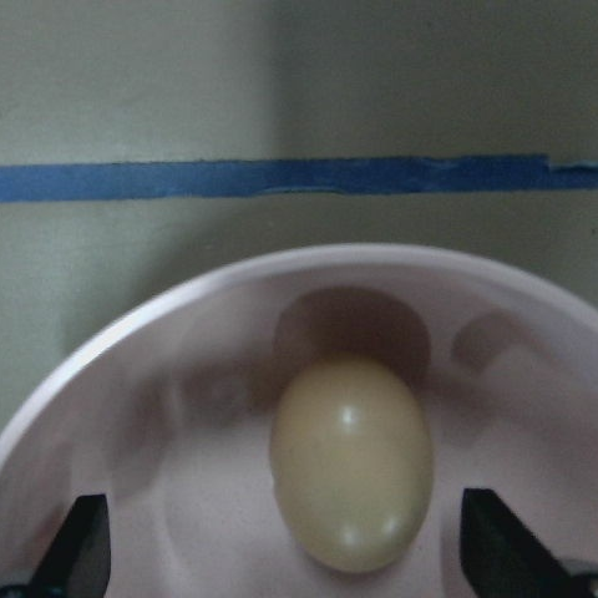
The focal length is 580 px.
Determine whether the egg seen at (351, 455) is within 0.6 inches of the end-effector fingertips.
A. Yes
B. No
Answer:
B. No
